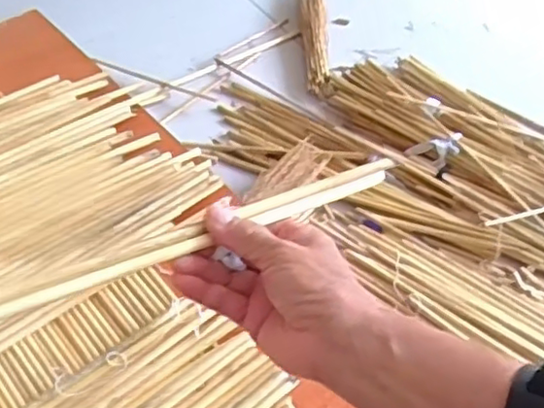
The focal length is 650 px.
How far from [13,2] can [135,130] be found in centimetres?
69.4

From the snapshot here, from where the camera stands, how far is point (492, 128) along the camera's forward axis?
101.7 centimetres

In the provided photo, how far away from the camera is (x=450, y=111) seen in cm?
101.4

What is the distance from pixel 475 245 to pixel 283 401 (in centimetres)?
47.7

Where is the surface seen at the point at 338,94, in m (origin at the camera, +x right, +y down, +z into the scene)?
(0.109, -0.179, 1.062)

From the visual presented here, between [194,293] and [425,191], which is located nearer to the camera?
[194,293]

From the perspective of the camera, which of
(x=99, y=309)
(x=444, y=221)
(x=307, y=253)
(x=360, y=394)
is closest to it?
(x=360, y=394)

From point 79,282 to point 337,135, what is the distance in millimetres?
692

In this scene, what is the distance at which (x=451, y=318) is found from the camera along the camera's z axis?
0.814 metres

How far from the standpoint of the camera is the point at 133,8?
1.234 meters

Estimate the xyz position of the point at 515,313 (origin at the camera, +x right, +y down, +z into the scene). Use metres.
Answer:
(0.314, 0.141, 0.840)

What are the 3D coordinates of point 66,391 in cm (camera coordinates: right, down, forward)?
(-16.3, 14.8, 51.7)

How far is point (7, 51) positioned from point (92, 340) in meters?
0.410

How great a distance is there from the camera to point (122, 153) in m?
0.675

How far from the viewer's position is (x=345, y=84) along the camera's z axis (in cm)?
106.8

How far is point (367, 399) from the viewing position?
0.336m

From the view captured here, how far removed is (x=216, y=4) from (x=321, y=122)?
0.375 metres

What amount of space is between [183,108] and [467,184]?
1.479ft

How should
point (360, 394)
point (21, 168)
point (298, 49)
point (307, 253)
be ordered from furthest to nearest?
1. point (298, 49)
2. point (21, 168)
3. point (307, 253)
4. point (360, 394)

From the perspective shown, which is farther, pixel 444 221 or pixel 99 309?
pixel 444 221

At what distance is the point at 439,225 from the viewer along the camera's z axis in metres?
0.918

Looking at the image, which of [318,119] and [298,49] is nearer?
[318,119]

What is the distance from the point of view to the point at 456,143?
0.970m
